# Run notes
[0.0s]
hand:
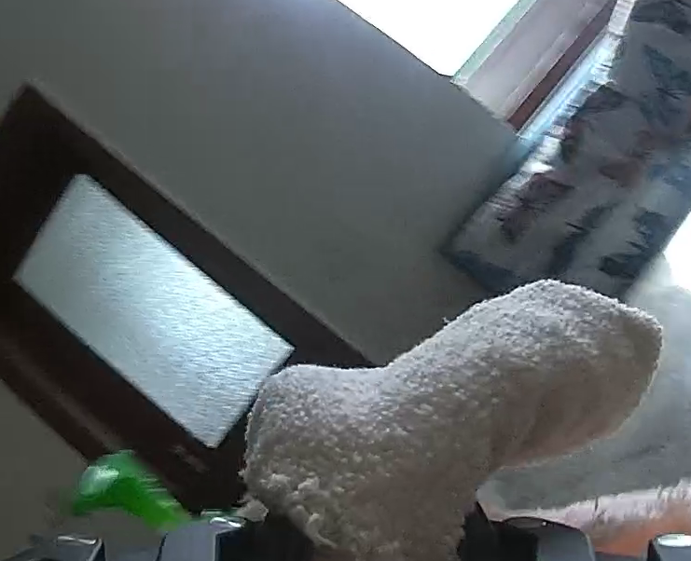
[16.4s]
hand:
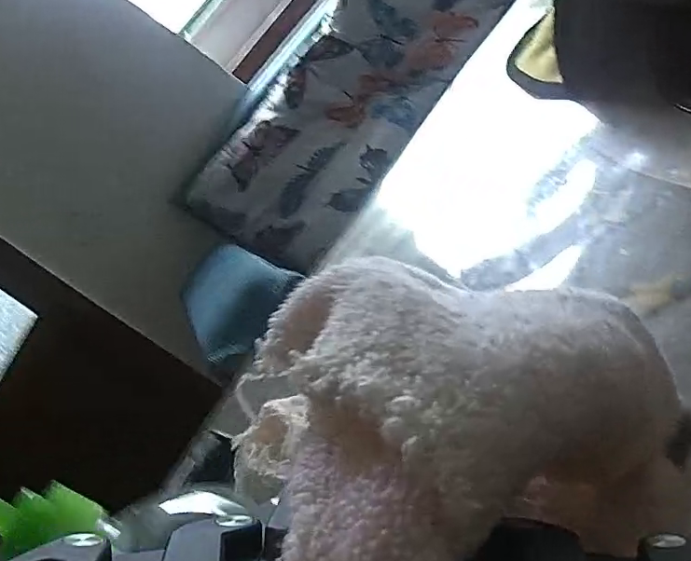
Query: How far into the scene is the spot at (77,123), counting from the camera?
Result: approx. 1.75m
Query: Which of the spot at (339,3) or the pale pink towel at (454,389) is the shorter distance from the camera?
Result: the pale pink towel at (454,389)
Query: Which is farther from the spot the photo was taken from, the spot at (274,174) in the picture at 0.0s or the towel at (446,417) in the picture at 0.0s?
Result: the spot at (274,174) in the picture at 0.0s
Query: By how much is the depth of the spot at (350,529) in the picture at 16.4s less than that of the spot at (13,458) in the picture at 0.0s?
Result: 1.99m
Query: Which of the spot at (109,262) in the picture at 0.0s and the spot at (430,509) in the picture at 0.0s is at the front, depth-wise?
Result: the spot at (430,509) in the picture at 0.0s
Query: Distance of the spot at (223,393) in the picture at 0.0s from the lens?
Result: approx. 2.21m
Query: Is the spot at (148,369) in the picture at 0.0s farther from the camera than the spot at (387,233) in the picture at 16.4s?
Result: yes
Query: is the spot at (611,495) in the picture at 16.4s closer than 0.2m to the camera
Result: yes
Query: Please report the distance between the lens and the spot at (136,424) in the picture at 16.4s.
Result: approx. 2.05m
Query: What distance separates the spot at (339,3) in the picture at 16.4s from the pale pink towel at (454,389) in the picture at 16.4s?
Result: approx. 1.77m
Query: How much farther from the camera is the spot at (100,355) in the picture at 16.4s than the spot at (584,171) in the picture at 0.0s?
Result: 0.46m
